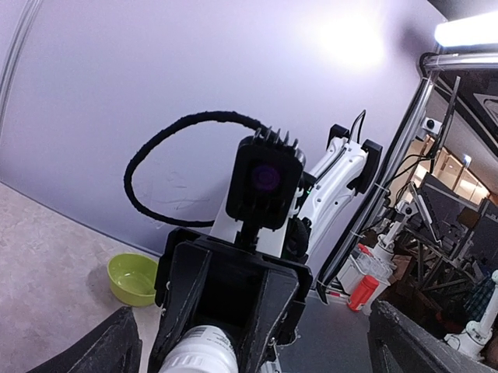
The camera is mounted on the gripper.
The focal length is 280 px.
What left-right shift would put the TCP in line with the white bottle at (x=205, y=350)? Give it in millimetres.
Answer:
18mm to the left
